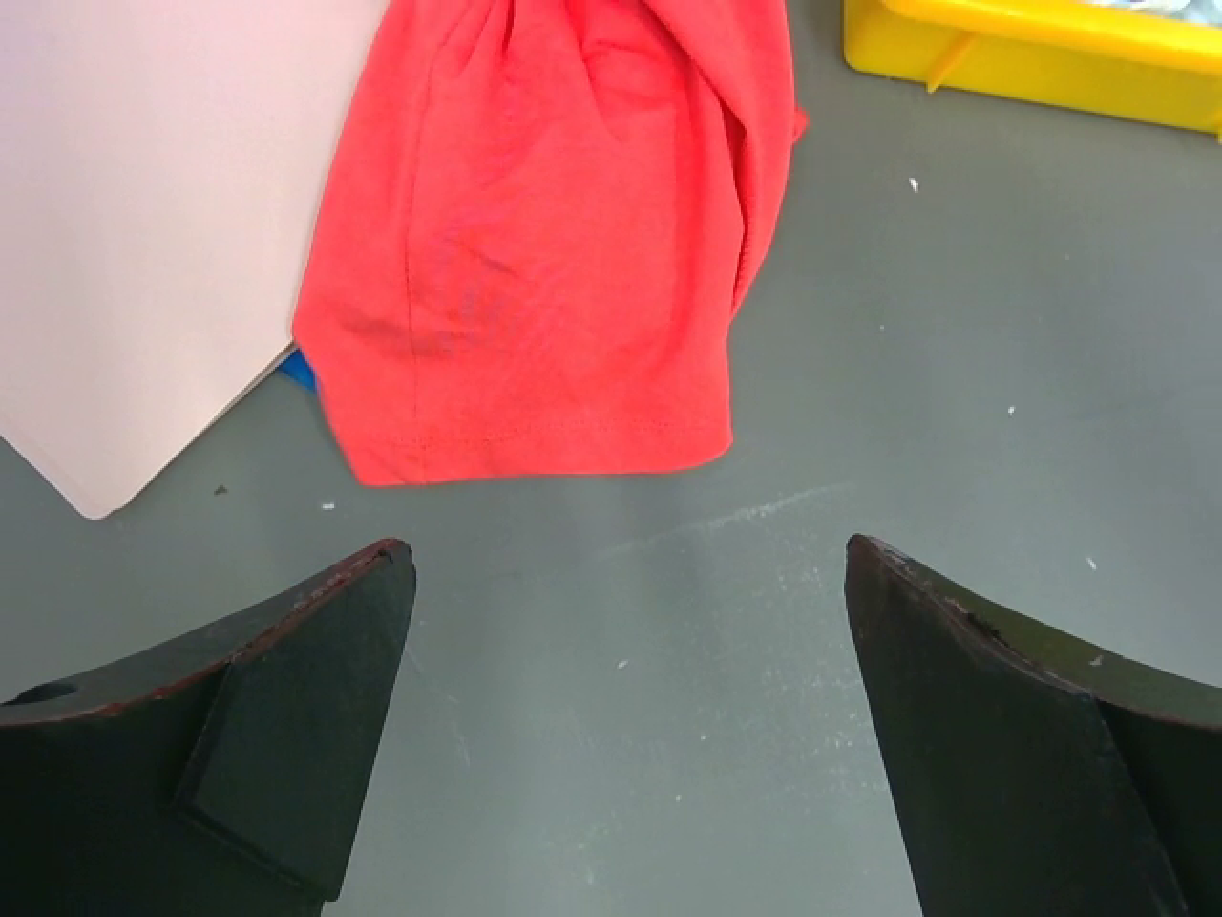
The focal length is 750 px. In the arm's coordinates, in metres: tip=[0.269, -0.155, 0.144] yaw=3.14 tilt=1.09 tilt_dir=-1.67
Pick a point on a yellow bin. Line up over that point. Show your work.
Yellow bin: at (1054, 52)
Where the gripper would land: (566, 585)
Gap right in the image ≈ 0.192 m
Gap up in the image ≈ 0.212 m
Image right, in the arm's axes = (cos(yaw), sin(yaw)) = (cos(3.14), sin(3.14)) = (-1.000, 0.002)
Image up, in the arm's axes = (-sin(yaw), cos(yaw)) = (-0.002, -1.000)
Move = gap right × image right + gap up × image up = 0.192 × (-1.000, 0.002) + 0.212 × (-0.002, -1.000) = (-0.192, -0.212) m
New position = tip + move = (0.269, -0.155) + (-0.192, -0.212) = (0.077, -0.367) m
Distance to move = √((-0.192)² + (-0.212)²) = 0.286 m
Lined up already (within 0.02 m)? 0.286 ≥ 0.02, so no
